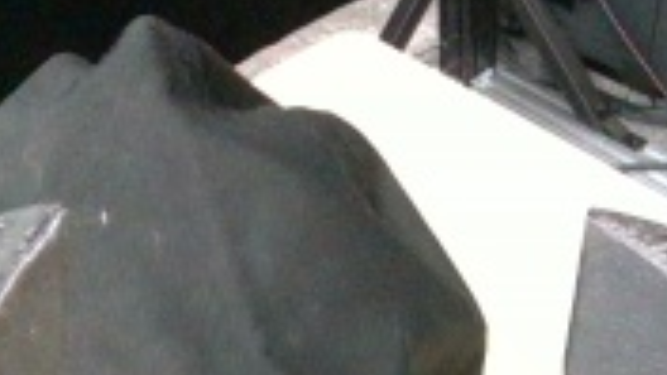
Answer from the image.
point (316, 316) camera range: 18.5cm.
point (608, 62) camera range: 155.1cm.
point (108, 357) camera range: 17.1cm.
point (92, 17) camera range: 122.7cm.
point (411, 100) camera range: 59.6cm.
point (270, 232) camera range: 18.9cm.
